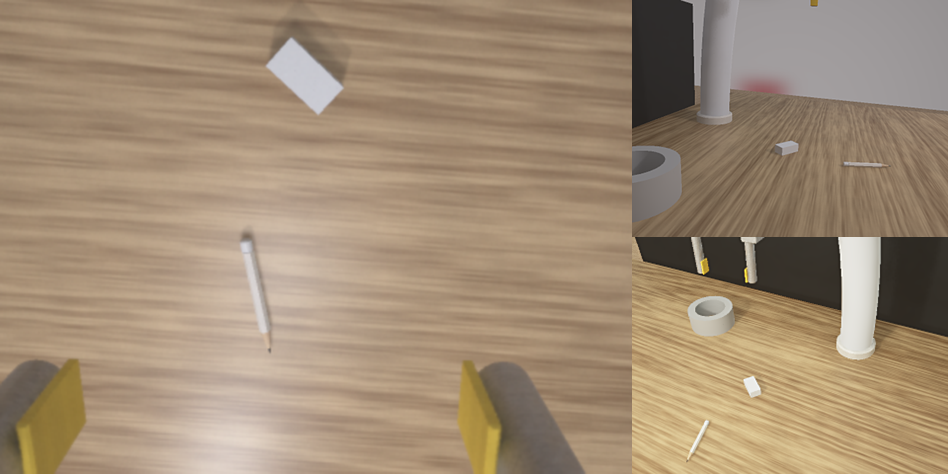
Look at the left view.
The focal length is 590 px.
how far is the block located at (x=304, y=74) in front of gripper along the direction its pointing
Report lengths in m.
I'd say 0.258 m.
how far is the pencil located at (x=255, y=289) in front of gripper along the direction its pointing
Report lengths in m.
I'd say 0.273 m.
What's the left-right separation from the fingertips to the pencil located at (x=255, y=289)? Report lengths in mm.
Close to 39 mm left.
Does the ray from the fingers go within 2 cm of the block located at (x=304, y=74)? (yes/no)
No
